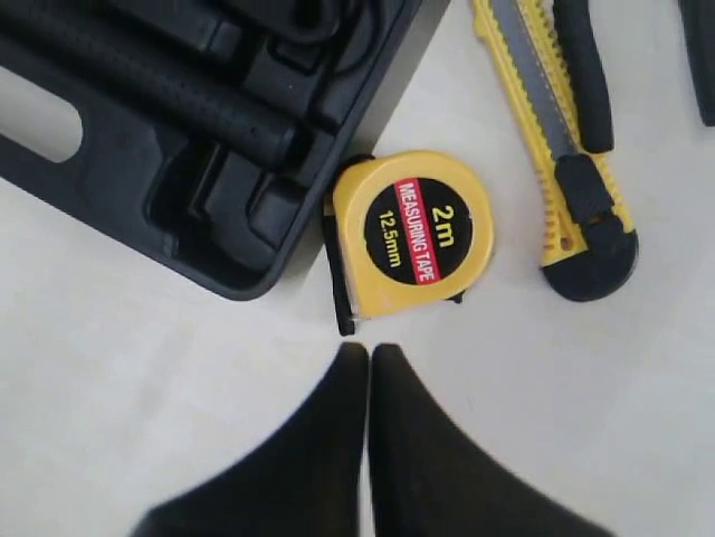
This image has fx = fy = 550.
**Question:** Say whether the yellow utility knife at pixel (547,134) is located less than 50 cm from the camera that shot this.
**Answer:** yes

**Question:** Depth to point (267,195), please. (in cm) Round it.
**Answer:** 21

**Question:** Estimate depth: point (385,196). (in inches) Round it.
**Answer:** 8

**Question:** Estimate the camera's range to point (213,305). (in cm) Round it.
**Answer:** 24

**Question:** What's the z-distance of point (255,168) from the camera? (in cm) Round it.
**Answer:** 23

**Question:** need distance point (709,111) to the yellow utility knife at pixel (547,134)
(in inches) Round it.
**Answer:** 2

